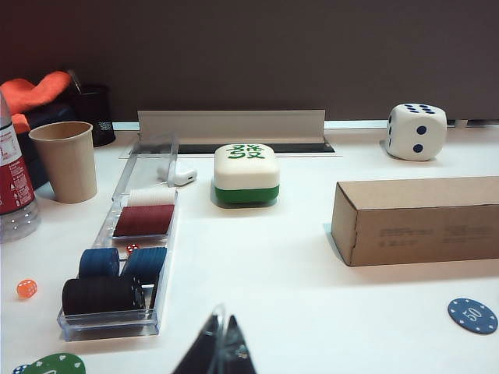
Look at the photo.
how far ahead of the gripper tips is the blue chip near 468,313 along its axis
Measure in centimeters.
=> 15.5 cm
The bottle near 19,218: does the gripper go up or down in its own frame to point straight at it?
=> down
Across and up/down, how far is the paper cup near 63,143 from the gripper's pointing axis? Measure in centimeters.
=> left 22.7 cm and down 8.2 cm
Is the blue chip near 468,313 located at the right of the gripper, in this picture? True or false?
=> true
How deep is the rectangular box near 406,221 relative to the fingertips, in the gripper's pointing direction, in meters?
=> 0.225 m
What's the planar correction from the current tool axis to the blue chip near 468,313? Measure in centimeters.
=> right 19.3 cm and down 16.6 cm
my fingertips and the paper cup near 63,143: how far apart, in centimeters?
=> 41.3 cm
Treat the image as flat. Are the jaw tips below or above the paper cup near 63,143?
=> below
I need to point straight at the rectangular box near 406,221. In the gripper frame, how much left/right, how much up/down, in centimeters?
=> right 15.4 cm and down 11.8 cm
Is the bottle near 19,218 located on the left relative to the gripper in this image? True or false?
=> true
